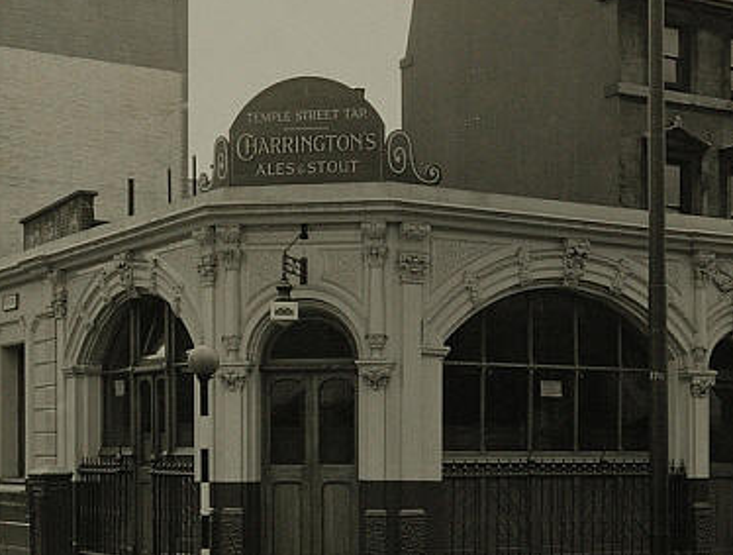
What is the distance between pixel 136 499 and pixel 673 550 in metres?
7.68

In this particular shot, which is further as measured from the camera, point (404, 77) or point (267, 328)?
point (267, 328)

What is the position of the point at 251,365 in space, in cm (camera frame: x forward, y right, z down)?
(1857, -146, 112)

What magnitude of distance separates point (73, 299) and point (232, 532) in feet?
19.6

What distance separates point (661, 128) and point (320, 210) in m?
4.33

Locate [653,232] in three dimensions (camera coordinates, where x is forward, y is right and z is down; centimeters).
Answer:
(1752, 349, -55)

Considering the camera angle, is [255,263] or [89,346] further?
[89,346]

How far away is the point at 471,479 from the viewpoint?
18761 millimetres

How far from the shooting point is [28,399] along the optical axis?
947 inches

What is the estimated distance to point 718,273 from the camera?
2075 centimetres

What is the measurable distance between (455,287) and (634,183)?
510cm

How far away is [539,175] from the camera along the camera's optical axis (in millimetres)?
21061

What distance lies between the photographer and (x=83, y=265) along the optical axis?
22324mm

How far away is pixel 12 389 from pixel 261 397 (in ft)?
26.6

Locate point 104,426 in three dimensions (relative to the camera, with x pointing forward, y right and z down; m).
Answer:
(22.35, -3.98, 2.27)

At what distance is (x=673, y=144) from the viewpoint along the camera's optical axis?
2303 cm

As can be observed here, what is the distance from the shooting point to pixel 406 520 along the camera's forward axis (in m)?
18.1

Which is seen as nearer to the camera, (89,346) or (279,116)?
(279,116)

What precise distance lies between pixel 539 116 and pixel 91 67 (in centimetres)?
660

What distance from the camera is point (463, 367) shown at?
19.1 meters

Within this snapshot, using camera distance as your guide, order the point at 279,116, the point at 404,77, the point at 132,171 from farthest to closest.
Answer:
the point at 132,171 > the point at 279,116 > the point at 404,77

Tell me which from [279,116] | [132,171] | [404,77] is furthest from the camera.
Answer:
[132,171]

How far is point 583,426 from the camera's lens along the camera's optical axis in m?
19.9
